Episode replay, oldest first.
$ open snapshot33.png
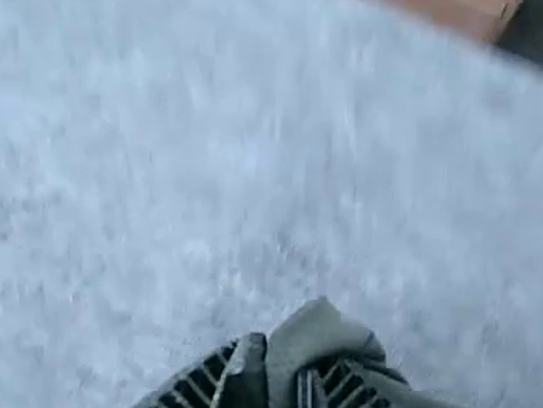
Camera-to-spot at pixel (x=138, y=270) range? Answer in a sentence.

Looking through the camera, the spot at pixel (x=138, y=270) is about 0.202 metres away.

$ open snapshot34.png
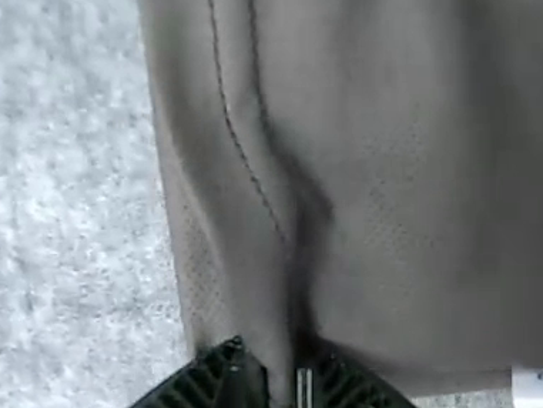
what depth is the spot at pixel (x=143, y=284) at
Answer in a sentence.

The range from the camera to the spot at pixel (x=143, y=284) is 0.137 metres.

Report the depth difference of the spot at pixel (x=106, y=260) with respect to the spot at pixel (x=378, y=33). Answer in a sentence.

Seen from the camera, the spot at pixel (x=106, y=260) lies further off than the spot at pixel (x=378, y=33) by about 0.021 metres.

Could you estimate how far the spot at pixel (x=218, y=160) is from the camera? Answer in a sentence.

Seen from the camera, the spot at pixel (x=218, y=160) lies at a depth of 0.122 metres.

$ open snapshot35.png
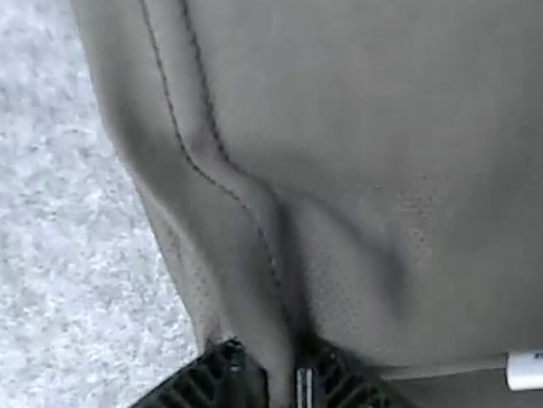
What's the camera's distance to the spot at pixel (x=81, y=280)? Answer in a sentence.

The distance from the camera to the spot at pixel (x=81, y=280) comes out to 0.135 metres.

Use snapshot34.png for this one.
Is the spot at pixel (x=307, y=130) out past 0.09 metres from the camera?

yes

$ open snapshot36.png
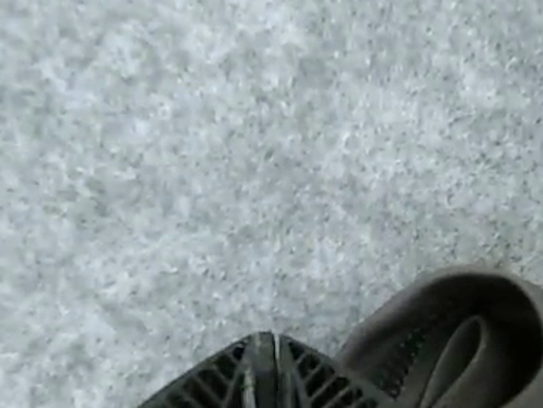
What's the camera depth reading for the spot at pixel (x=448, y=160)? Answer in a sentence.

The spot at pixel (x=448, y=160) appears at a camera distance of 0.136 metres.

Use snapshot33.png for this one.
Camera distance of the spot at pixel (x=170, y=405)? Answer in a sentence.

The spot at pixel (x=170, y=405) has a depth from the camera of 0.106 metres.

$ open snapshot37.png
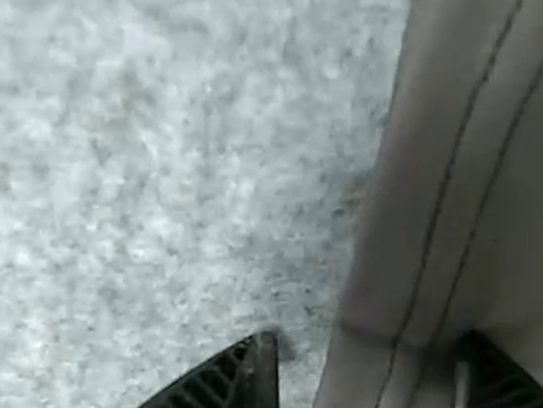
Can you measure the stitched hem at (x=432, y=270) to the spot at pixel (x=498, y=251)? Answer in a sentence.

The direct distance between the stitched hem at (x=432, y=270) and the spot at pixel (x=498, y=251) works out to 0.012 metres.

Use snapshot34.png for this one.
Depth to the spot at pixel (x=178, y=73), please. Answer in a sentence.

From the lens, the spot at pixel (x=178, y=73) is about 0.117 metres away.

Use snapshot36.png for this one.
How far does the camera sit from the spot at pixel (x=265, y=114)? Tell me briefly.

The spot at pixel (x=265, y=114) sits 0.131 metres from the camera.

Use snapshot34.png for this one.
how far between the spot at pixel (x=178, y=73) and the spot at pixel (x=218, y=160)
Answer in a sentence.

The estimated distance from the spot at pixel (x=218, y=160) to the spot at pixel (x=178, y=73) is 0.017 metres.

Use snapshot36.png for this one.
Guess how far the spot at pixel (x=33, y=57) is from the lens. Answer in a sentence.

The range from the camera to the spot at pixel (x=33, y=57) is 0.128 metres.

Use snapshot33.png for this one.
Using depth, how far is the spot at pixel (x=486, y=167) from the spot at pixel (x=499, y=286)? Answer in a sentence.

The vector from the spot at pixel (x=486, y=167) to the spot at pixel (x=499, y=286) has a length of 0.043 metres.

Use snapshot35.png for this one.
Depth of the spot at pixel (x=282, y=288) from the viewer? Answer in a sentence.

In camera coordinates, the spot at pixel (x=282, y=288) has a depth of 0.125 metres.

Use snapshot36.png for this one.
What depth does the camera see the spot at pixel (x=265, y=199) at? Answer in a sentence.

Looking through the camera, the spot at pixel (x=265, y=199) is about 0.132 metres away.

